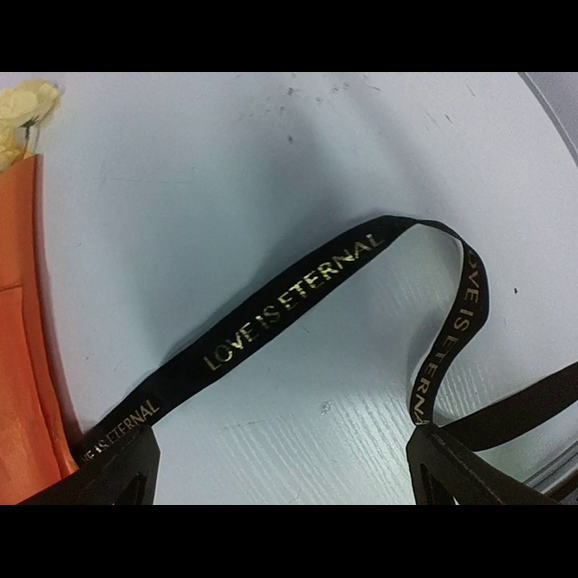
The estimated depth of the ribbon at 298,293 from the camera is sixteen centimetres.
